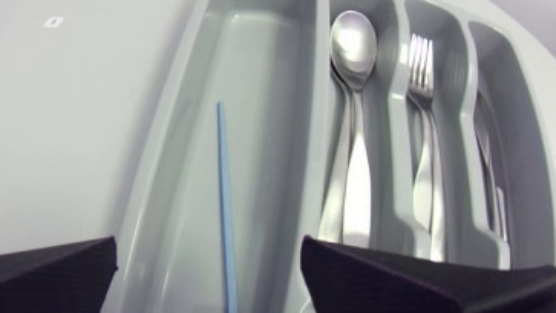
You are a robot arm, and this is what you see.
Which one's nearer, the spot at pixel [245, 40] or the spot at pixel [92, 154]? The spot at pixel [92, 154]
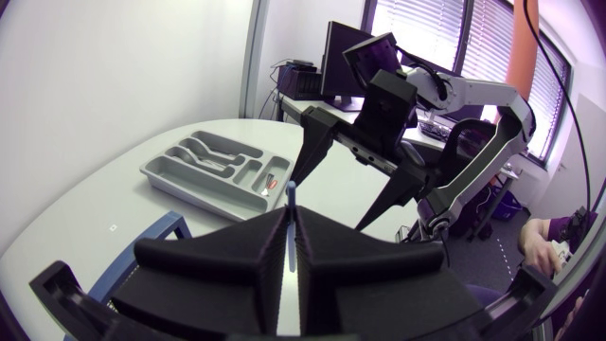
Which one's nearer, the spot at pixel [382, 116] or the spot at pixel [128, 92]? The spot at pixel [382, 116]
